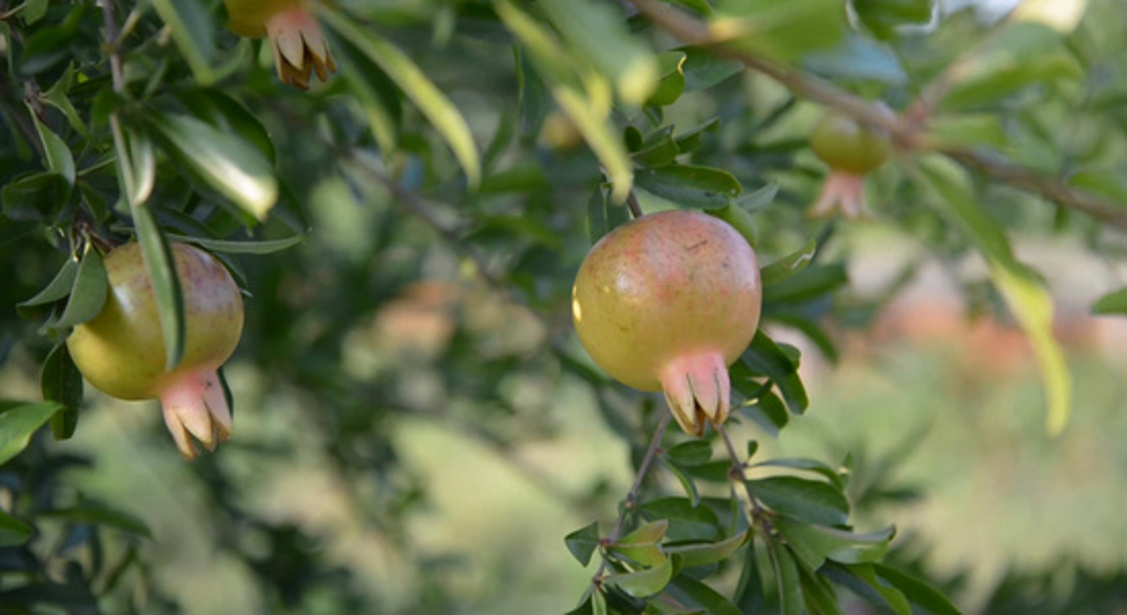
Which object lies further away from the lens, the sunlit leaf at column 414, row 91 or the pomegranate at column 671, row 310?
The pomegranate

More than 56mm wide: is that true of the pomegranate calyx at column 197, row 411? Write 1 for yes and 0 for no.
0

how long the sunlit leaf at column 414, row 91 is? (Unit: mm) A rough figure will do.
65mm

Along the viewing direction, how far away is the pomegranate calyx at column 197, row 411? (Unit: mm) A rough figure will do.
630mm

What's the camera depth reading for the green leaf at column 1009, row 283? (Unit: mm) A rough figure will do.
551mm

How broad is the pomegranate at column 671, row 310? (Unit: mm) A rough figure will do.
66mm

